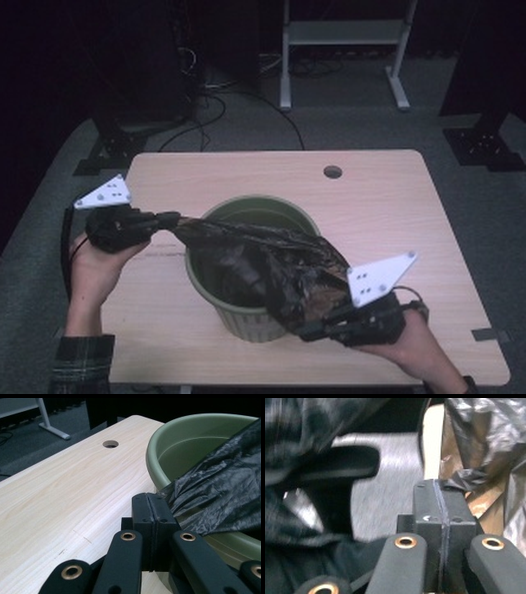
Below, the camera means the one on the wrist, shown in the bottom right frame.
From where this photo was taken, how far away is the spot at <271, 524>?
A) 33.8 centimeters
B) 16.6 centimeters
A
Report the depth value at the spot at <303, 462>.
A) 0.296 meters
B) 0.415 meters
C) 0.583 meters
B
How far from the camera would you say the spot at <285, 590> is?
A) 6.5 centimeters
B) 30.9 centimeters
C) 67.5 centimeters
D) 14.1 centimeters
B
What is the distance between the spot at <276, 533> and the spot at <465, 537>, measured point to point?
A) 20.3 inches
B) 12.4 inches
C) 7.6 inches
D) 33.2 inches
B
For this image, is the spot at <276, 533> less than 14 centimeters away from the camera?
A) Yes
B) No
B
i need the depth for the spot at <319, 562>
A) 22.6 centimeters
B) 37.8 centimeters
B
